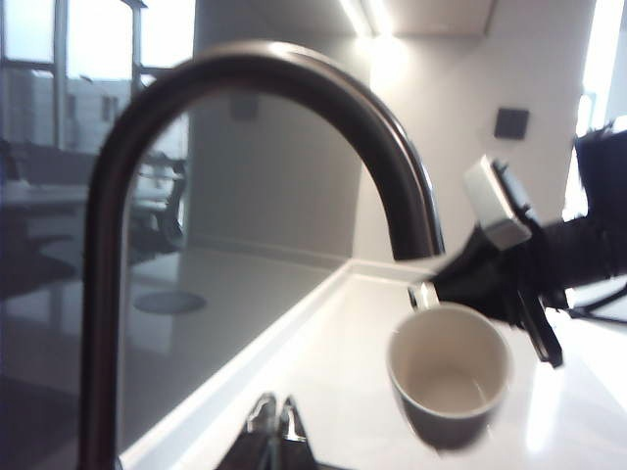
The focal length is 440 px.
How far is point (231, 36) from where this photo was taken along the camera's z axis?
1.889 feet

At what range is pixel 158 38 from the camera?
43.6 cm

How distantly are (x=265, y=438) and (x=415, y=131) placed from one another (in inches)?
52.00

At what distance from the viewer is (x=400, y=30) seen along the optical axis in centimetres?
127.4

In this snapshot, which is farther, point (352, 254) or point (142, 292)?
point (352, 254)

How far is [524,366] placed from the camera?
2.837 ft

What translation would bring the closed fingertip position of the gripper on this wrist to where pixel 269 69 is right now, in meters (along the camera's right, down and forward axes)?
(-0.015, -0.116, 0.113)

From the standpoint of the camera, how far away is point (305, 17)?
0.856 m

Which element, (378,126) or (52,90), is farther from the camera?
(52,90)

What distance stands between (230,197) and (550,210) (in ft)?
3.278

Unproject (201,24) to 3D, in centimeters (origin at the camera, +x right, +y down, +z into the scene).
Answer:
(-13.7, -24.0, 50.7)

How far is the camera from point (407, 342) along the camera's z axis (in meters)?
0.350

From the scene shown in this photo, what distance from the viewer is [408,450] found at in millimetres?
565

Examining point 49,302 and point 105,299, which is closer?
point 105,299

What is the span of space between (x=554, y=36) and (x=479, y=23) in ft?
0.691

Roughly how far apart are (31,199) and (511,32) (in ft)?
4.134

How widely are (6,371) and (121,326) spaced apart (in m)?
0.107

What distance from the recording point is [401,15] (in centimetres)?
116.9

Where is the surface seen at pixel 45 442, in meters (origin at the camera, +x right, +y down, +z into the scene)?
(-0.219, 0.163, 0.352)

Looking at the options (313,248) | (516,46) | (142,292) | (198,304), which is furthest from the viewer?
(516,46)

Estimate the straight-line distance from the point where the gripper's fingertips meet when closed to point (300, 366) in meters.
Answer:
0.707

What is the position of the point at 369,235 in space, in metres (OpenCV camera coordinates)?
(0.154, -0.002, 1.418)

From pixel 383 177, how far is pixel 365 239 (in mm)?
1226

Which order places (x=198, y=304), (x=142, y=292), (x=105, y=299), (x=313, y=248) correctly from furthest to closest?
(x=313, y=248) > (x=198, y=304) > (x=142, y=292) > (x=105, y=299)

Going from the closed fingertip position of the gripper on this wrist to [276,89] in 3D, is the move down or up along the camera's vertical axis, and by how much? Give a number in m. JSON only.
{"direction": "up", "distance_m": 0.108}

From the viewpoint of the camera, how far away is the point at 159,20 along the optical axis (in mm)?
436

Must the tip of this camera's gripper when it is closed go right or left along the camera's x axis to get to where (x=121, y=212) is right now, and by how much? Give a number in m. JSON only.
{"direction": "left", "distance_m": 0.110}
